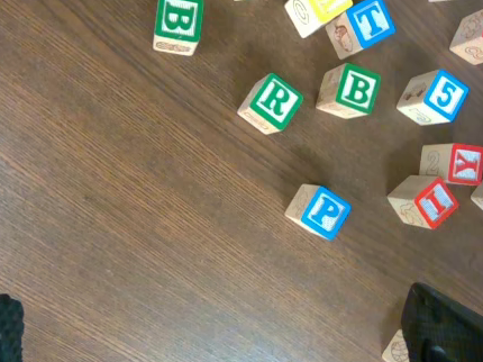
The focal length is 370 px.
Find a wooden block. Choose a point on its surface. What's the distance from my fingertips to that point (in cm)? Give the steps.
Where the fingertips would meet: pixel (197, 313), depth: about 9.5 cm
Wooden block: pixel (434, 94), depth: about 27.3 cm
Ahead = object depth - fingertip depth = 27.3 - 9.5 = 17.8 cm
Right of the fingertips: about 17.7 cm
Down from the fingertips: about -10.1 cm
Total distance = sqrt(ahead^2 + right^2 + down^2) = sqrt(17.8^2 + 17.7^2 + (-10.1)^2) = 27.1 cm
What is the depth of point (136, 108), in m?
0.270
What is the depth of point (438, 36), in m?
0.306
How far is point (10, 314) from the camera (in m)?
0.085
